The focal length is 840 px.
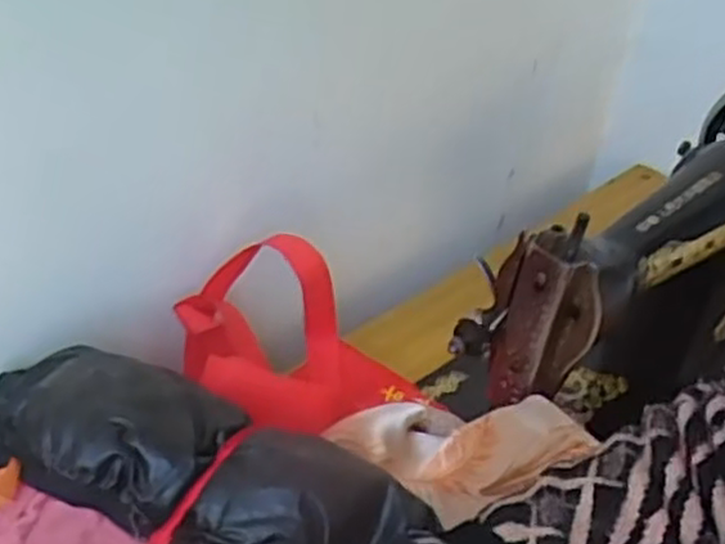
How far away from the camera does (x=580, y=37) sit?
2.681ft

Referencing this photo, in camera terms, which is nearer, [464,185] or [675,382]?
[675,382]

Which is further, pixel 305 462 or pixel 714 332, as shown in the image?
pixel 714 332

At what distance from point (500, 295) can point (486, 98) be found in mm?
294

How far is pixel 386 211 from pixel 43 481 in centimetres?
51.1

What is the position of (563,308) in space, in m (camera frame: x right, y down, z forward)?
(0.122, 0.022, 0.538)

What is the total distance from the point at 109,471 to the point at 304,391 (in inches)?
6.71

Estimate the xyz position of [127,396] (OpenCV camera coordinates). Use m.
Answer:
(-0.131, 0.070, 0.456)

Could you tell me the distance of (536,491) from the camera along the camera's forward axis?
1.205 ft

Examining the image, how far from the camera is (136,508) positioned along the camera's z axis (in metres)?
0.428

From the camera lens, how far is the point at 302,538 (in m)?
0.414

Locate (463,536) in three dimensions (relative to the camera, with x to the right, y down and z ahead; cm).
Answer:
(4.2, 11.2, 36.2)

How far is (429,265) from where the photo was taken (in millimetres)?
1013

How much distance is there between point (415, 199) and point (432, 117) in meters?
0.116

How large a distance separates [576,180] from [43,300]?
63.3 centimetres

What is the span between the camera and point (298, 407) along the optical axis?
577mm

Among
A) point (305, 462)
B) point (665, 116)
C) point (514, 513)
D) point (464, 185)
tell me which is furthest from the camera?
point (665, 116)

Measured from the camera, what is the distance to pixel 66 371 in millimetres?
475

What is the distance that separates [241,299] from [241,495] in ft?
0.756

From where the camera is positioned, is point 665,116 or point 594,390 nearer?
point 594,390

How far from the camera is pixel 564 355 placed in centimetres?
56.6

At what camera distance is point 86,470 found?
425 millimetres

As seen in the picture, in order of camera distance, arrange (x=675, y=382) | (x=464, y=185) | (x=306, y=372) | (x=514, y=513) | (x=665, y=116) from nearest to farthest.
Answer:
(x=514, y=513) → (x=306, y=372) → (x=675, y=382) → (x=464, y=185) → (x=665, y=116)
